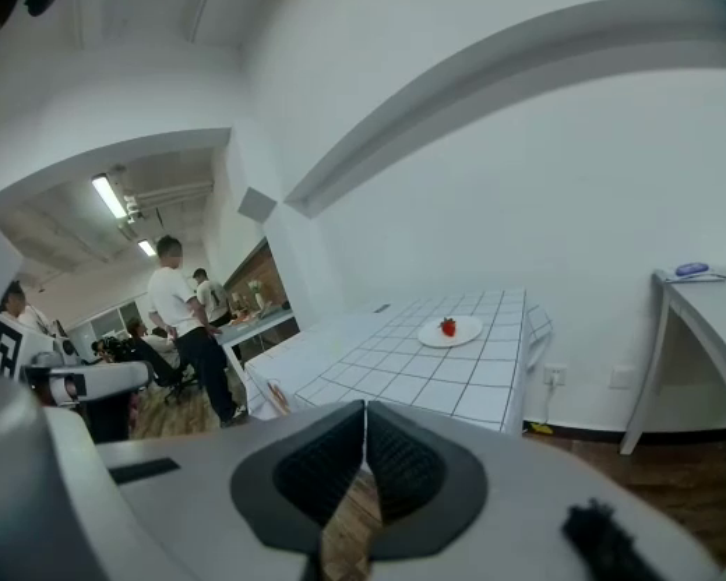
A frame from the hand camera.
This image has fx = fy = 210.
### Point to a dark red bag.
not found

### Camera distance of the strawberry, in meters? Round it.
0.4

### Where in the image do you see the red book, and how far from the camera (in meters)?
not found

